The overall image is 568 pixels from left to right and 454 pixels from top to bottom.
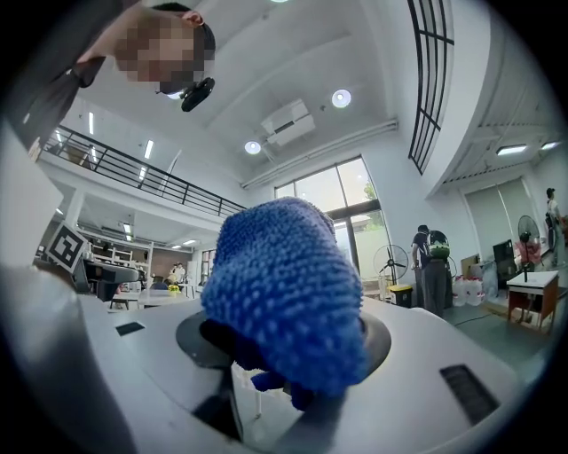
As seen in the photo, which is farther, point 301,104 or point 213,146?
point 213,146

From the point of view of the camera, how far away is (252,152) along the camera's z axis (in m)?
4.242

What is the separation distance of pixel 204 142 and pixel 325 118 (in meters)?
4.532

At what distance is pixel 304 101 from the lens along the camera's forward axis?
131.73 inches

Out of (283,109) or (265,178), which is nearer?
(283,109)

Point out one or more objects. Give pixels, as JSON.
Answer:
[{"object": "knobbly blue cloth", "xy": [284, 293]}]

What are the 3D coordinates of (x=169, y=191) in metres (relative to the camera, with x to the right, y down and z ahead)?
(-3.625, -1.008, 3.443)

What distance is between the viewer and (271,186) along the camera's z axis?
5.511m

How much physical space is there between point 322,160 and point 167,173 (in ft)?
16.084

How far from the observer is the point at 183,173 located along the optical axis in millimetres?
3699

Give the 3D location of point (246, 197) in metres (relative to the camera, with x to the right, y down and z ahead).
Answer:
(-1.720, -1.204, 5.923)

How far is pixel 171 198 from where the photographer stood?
3.516m

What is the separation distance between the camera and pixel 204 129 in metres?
4.166

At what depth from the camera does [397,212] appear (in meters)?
2.841

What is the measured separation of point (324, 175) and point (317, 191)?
684 millimetres

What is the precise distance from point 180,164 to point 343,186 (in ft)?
18.034

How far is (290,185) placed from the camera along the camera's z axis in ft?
17.435

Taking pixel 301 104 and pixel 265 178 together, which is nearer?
pixel 301 104
